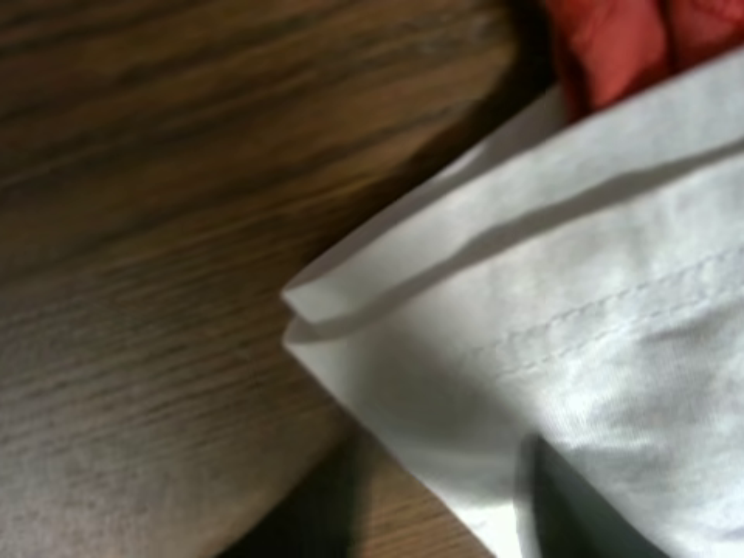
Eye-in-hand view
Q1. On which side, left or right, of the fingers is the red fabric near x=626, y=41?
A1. Hmm, right.

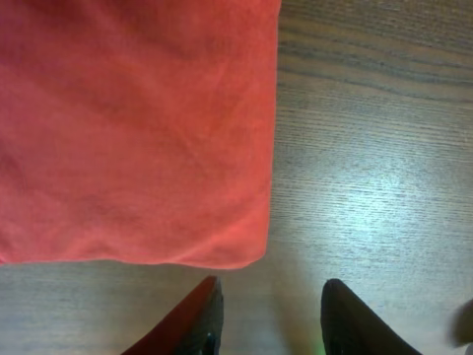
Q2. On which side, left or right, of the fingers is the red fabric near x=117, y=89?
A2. Hmm, left.

